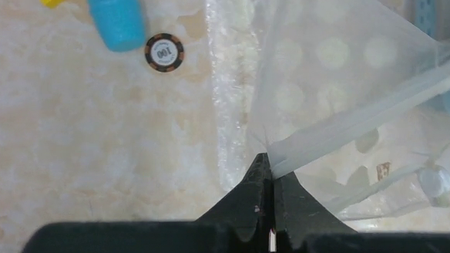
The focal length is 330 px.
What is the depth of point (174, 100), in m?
0.35
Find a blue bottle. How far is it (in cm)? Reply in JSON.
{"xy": [115, 6], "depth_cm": 29.9}
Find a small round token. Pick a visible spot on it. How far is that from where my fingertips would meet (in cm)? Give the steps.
Where the fingertips would meet: at (271, 165), depth ≈ 14.9 cm
Small round token: at (164, 48), depth ≈ 34.1 cm
Forward = object depth - fingertip depth = 34.1 - 14.9 = 19.2 cm
Right of the fingertips ≈ -11.0 cm
Down from the fingertips ≈ -9.4 cm
Distance = √(forward² + right² + down²) = √(19.2² + (-11.0)² + (-9.4)²) = 24.0 cm
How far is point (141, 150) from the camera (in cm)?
34.9
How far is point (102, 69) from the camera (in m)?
0.34
